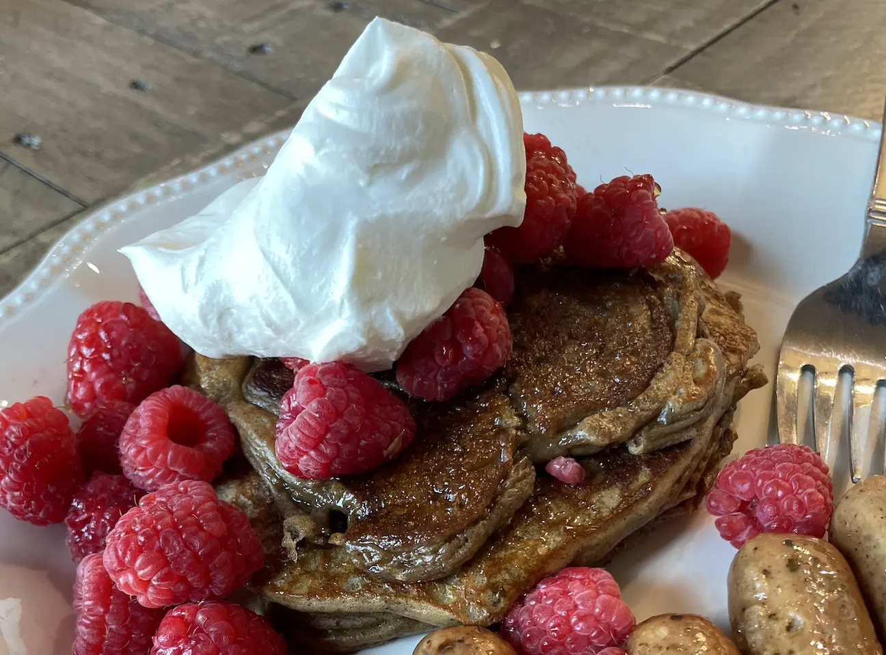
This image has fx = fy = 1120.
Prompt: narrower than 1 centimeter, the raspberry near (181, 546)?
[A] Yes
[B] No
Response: B

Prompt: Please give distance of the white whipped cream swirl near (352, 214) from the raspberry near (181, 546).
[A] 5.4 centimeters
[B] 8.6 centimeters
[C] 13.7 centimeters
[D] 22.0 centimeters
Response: A

